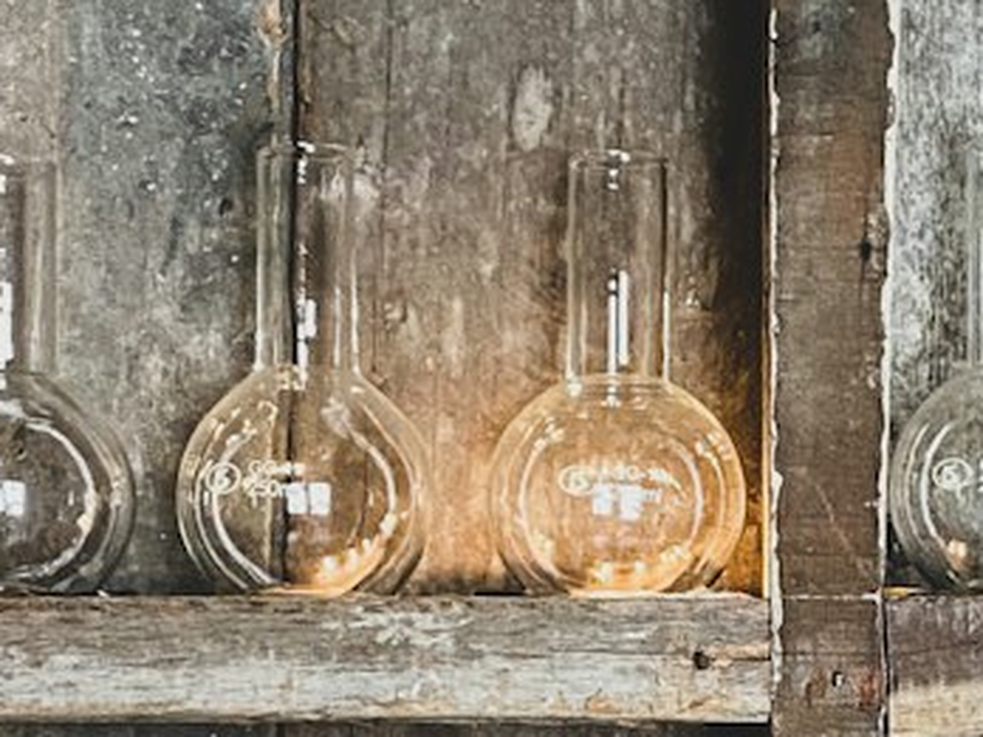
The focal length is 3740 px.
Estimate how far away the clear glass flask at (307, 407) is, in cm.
166.0
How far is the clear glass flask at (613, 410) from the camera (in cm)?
165.8
